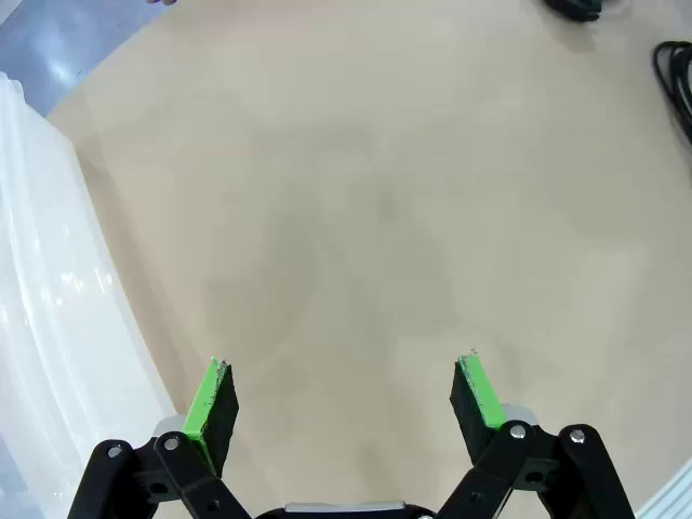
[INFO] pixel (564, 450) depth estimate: 3.4 in
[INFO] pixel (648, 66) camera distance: 9.2 in
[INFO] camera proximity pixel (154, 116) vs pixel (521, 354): pixel (521, 354)
